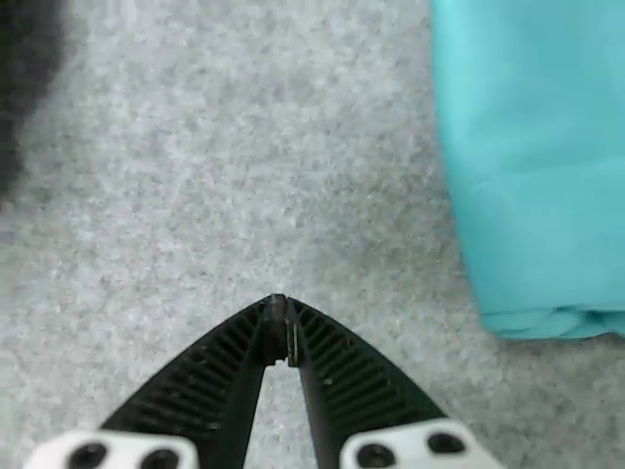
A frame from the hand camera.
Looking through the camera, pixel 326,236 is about 15.5 centimetres away.
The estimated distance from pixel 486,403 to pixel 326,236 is 8.2 centimetres.
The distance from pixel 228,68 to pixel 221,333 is 9.0 centimetres.
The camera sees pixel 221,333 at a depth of 11.0 centimetres.
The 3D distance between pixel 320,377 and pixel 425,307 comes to 7.2 centimetres.
